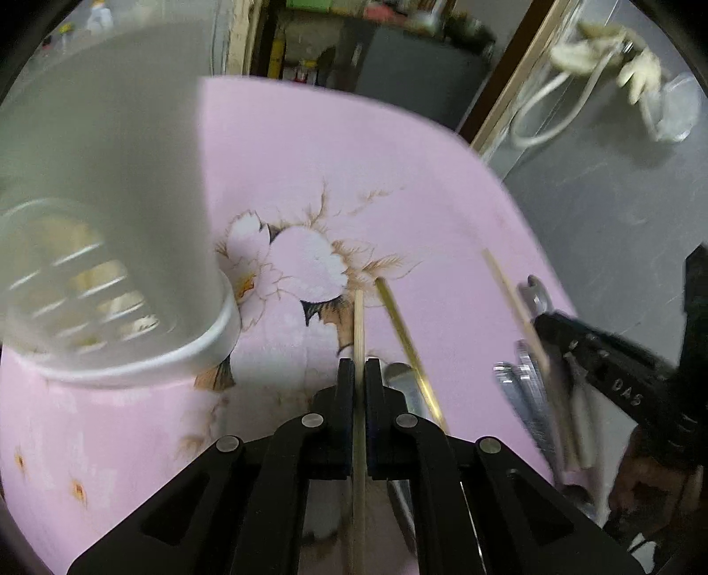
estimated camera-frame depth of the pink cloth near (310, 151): 208 mm.
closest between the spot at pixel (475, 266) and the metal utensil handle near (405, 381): The metal utensil handle near (405, 381).
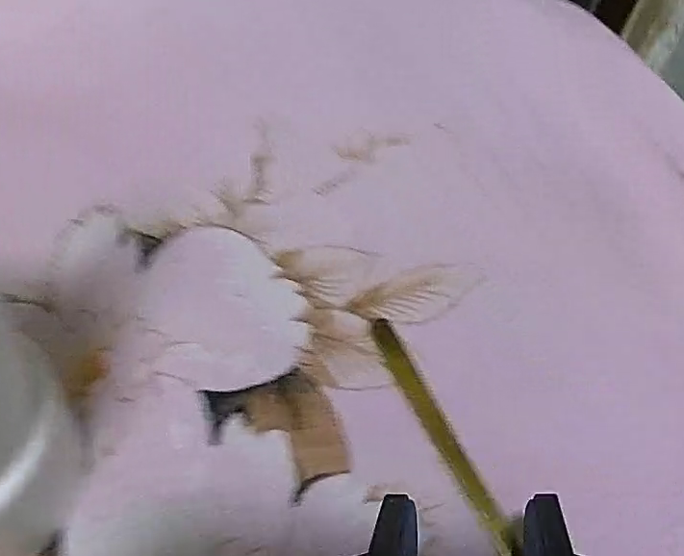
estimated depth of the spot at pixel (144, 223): 166 mm.
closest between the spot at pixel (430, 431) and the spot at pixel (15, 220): The spot at pixel (430, 431).
